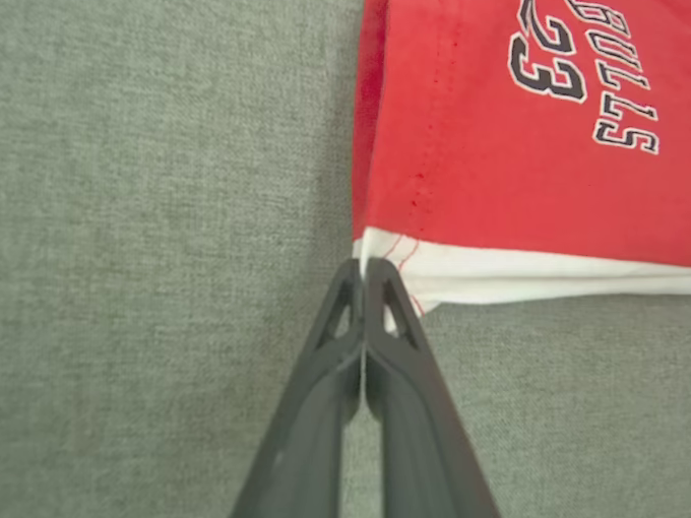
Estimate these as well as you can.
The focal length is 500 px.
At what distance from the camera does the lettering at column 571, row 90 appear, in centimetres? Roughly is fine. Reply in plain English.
Looking through the camera, the lettering at column 571, row 90 is about 14 cm away.

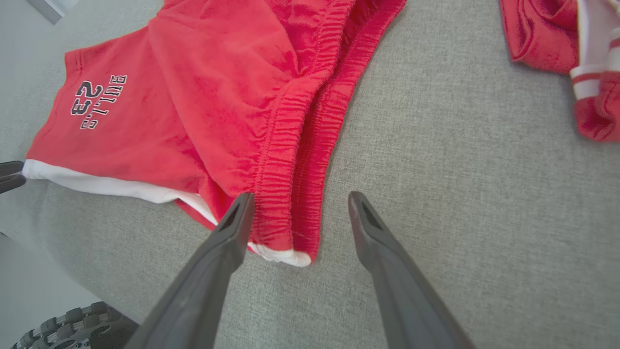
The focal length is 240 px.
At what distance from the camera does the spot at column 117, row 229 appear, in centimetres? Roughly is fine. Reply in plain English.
Looking through the camera, the spot at column 117, row 229 is about 17 cm away.

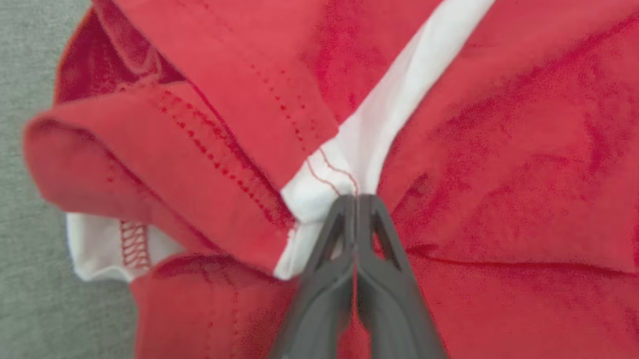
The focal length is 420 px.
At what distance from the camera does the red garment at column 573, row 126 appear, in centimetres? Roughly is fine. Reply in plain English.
Looking through the camera, the red garment at column 573, row 126 is about 15 cm away.

